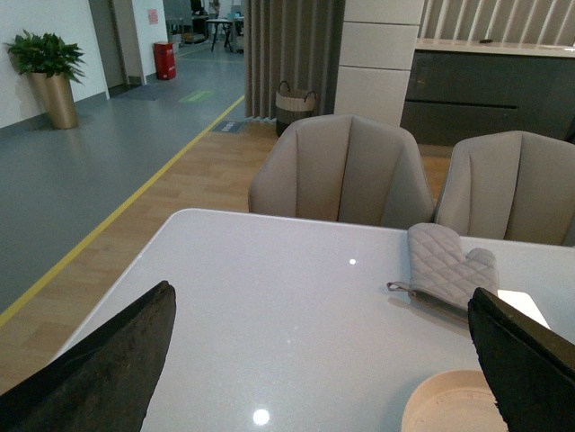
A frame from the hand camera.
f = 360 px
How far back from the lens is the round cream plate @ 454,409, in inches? Its depth is about 16.4 inches.
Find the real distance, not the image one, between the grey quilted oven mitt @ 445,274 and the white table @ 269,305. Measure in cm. Around 30.0 centimeters, point to point.
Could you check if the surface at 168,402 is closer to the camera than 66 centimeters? yes
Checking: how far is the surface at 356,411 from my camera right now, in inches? Roughly 16.5 inches.
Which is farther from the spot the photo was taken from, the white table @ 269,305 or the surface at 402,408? The white table @ 269,305 sits farther back.
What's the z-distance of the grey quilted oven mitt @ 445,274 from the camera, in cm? Its depth is about 60.2 centimeters.
